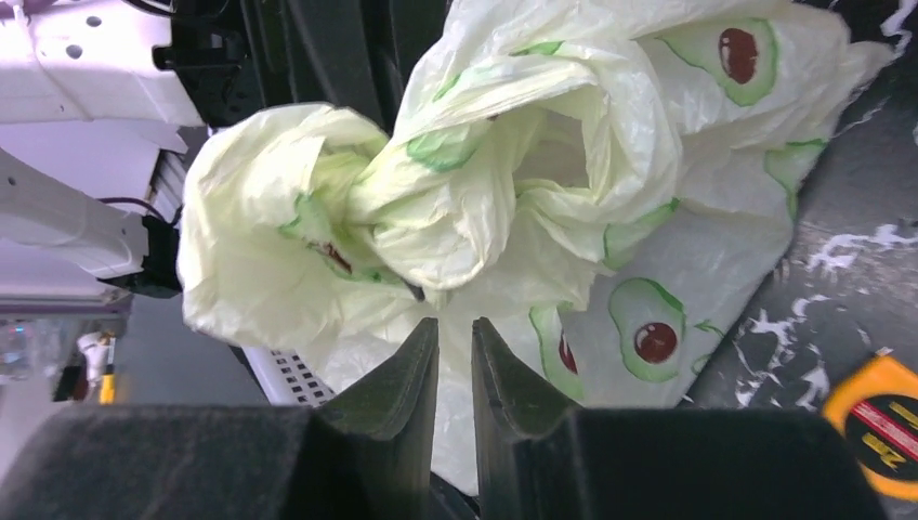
What lateral offset separates the twisted knot @ (487, 184) from the gripper's fingertips?
Right 0.4 inches

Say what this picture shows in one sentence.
A dark two-fingered gripper is close to a thin, crumpled bag with an avocado print on a dark marbled surface.

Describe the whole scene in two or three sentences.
A crumpled, pale plastic bag printed with avocado halves lies on a dark surface with white marbled streaks, right in front of two dark gripper fingers. Part of an orange and black tape measure shows at the lower right. On the left there are white and black pieces of equipment with cables, and the background there is blurry.

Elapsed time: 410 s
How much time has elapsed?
410 seconds

remaining TCP advance to the twisted knot @ (487, 184)?
Approx. 0.9 inches

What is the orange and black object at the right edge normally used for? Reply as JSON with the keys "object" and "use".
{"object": "tape measure", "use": "measuring lengths and distances"}

